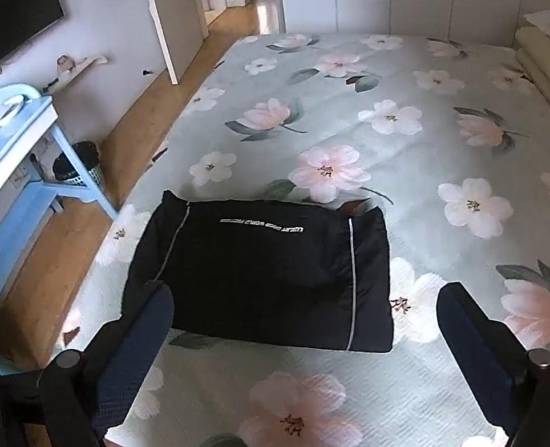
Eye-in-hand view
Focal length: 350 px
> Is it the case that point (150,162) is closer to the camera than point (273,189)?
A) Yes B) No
B)
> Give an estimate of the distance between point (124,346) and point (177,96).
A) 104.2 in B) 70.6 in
A)
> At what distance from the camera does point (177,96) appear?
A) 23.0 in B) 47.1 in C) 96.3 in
C)
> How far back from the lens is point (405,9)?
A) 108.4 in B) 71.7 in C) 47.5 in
B)
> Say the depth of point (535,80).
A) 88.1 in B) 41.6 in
B)
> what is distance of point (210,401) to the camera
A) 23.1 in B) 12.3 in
A)
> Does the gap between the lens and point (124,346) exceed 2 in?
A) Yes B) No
A)
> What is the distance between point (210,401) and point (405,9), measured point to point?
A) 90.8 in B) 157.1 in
A)
